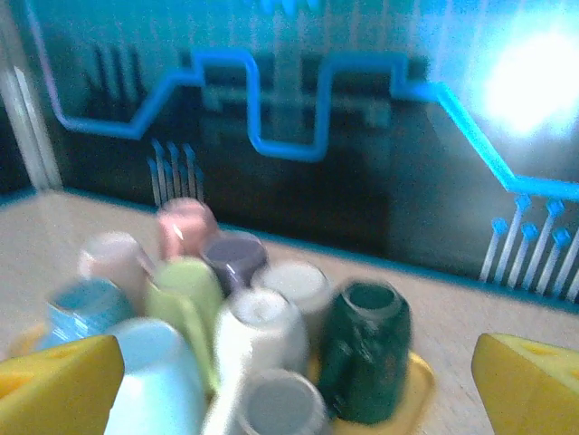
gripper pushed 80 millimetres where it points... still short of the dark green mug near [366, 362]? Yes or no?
yes
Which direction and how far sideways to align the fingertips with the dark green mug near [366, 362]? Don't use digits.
sixty millimetres to the right
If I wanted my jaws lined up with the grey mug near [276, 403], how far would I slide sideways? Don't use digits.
eleven millimetres to the left
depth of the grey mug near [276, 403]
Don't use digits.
two hundred twenty-one millimetres
